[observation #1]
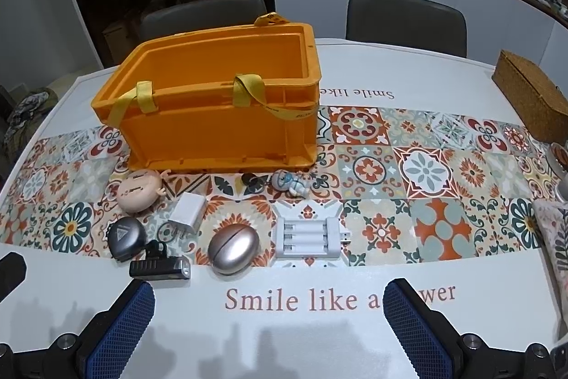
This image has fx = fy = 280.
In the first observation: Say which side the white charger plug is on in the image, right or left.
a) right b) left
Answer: b) left
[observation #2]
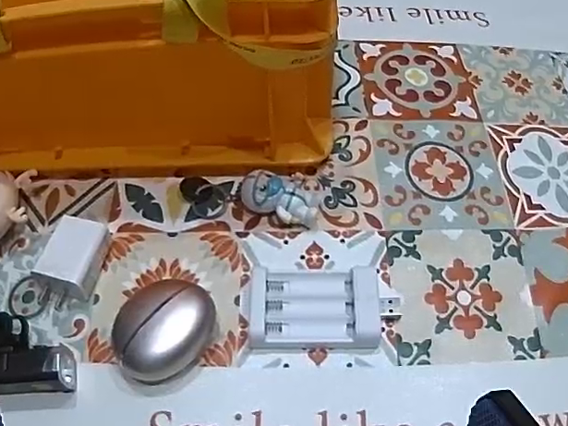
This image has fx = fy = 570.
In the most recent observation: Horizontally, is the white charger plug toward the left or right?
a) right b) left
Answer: b) left
